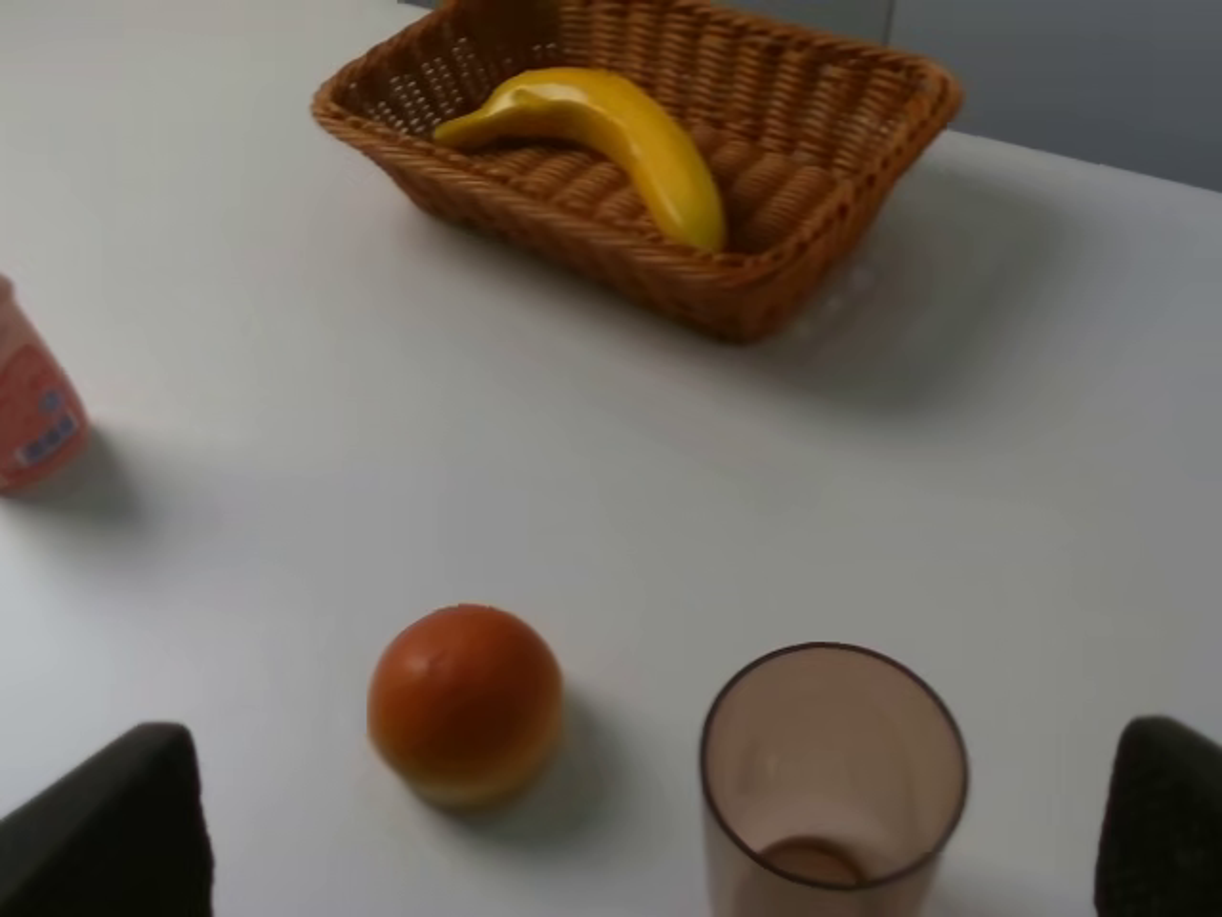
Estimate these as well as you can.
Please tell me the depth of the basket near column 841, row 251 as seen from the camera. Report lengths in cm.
55.2 cm
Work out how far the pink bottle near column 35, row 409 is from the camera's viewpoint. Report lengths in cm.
49.4 cm
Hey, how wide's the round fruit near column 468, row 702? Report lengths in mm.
64 mm
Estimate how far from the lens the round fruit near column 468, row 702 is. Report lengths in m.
0.368 m
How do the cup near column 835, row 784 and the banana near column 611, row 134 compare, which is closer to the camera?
the cup
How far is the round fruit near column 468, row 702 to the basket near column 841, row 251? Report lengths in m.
0.300 m
